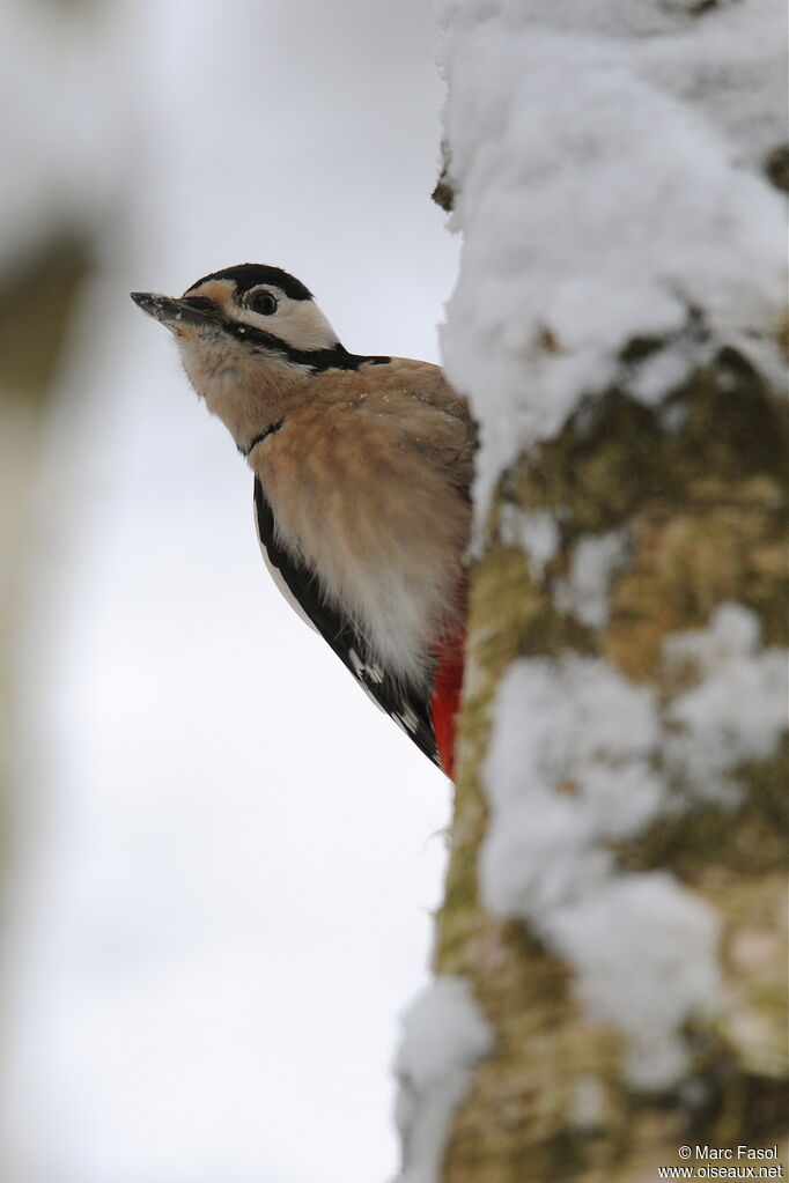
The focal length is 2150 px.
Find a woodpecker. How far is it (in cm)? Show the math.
Position in the image: (345, 482)
Edges: (234, 266), (451, 774)
Span in pixels = √((451 - 234)² + (774 - 266)²) = 552 px
Real span ≈ 14.3 cm
Distance = focal length × real span / span in pixels = 2150 × 14.3 / 552 = 55.7 cm
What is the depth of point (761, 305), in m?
0.371
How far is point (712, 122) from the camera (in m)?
0.387
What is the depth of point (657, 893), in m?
0.345
